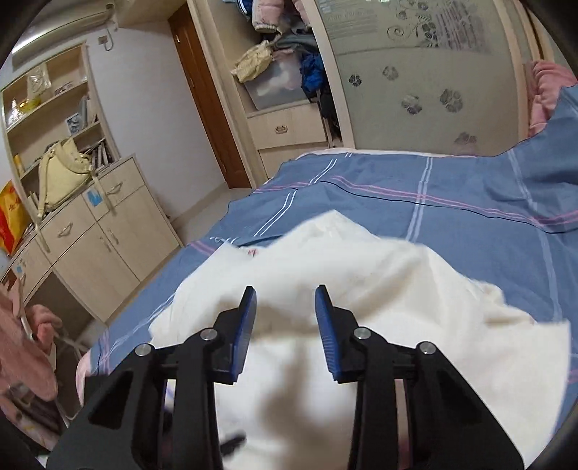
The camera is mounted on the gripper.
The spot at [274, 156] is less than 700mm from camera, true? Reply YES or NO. NO.
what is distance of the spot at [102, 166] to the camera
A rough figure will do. 1109mm.
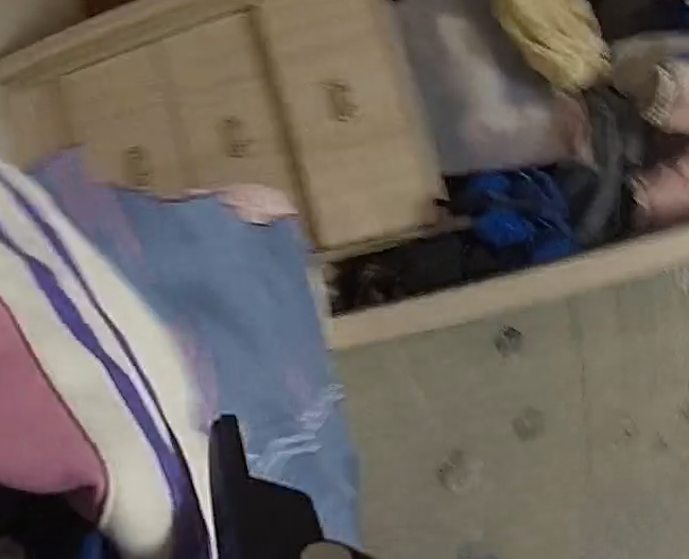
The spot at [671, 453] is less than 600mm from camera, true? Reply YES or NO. NO.
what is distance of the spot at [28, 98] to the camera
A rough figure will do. 1100mm.
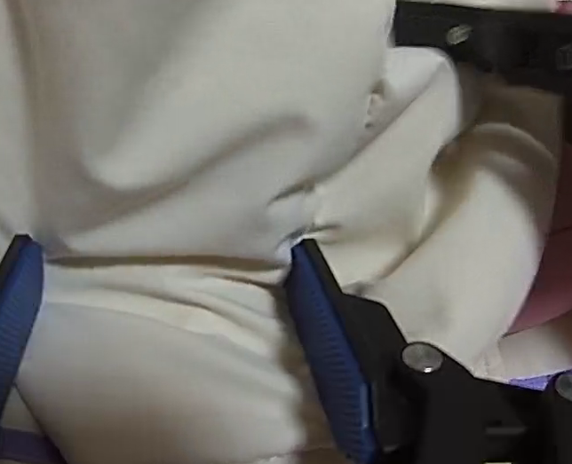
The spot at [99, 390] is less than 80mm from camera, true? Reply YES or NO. NO.
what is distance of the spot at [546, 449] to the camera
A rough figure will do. 71mm.
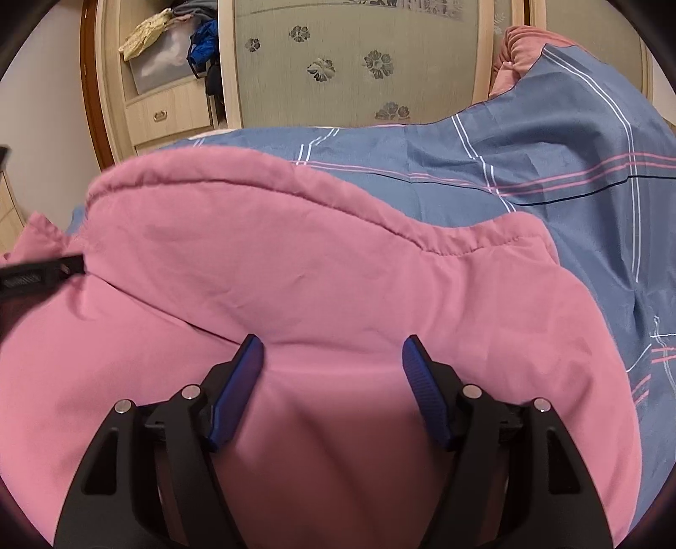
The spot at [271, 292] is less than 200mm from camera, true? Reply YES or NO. YES.
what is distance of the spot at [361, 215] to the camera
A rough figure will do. 130mm.
